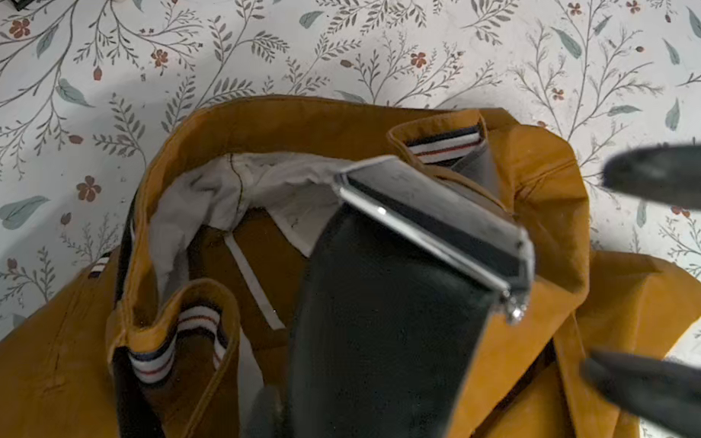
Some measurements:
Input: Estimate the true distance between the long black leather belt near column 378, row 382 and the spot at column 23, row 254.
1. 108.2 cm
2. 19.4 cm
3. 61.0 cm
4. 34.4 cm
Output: 4.
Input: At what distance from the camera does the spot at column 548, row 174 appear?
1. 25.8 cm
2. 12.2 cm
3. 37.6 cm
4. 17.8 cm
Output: 3.
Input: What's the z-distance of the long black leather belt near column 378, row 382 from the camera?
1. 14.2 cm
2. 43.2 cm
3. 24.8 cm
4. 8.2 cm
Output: 4.
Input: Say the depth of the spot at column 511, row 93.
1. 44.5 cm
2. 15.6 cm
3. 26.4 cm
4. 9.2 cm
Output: 1.
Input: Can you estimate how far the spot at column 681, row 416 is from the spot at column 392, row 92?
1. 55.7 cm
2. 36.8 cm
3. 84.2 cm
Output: 2.
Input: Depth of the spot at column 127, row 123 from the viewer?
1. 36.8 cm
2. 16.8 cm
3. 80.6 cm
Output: 1.
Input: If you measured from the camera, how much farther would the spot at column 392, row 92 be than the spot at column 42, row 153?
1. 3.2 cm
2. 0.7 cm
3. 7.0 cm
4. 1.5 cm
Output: 3.
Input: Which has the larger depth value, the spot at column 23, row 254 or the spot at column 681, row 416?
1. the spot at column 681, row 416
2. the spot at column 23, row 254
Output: 2.
